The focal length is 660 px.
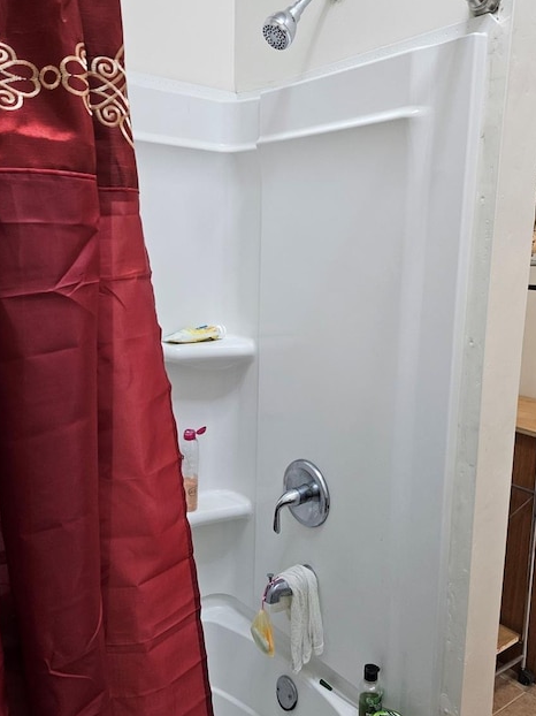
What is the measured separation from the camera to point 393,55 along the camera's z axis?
1.19 m

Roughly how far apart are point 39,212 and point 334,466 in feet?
2.98

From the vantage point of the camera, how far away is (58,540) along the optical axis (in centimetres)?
66

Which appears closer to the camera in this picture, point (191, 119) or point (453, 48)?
point (453, 48)

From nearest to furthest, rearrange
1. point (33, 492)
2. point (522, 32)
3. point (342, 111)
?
point (33, 492) < point (522, 32) < point (342, 111)

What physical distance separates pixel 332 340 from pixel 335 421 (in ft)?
0.56

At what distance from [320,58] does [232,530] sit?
46.0 inches

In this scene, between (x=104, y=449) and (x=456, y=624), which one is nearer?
(x=104, y=449)

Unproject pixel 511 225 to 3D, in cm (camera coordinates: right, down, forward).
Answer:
(41, -22, 110)

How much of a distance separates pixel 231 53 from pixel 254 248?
487 mm

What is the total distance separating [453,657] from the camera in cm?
119

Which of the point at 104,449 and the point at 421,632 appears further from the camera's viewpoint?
the point at 421,632

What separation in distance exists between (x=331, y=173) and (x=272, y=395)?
0.53 m

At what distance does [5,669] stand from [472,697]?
2.94 feet

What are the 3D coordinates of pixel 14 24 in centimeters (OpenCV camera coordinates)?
(-25, -33, 66)

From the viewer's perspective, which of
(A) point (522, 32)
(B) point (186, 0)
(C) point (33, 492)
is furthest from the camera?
(B) point (186, 0)

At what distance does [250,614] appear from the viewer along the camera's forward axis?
1741 millimetres

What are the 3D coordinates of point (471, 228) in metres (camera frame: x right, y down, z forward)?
(0.34, -0.22, 1.10)

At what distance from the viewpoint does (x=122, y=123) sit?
71cm

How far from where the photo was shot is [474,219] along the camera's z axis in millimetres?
1099

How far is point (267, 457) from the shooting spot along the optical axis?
160 cm

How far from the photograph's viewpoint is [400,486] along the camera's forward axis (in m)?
1.24

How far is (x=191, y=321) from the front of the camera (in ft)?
5.44
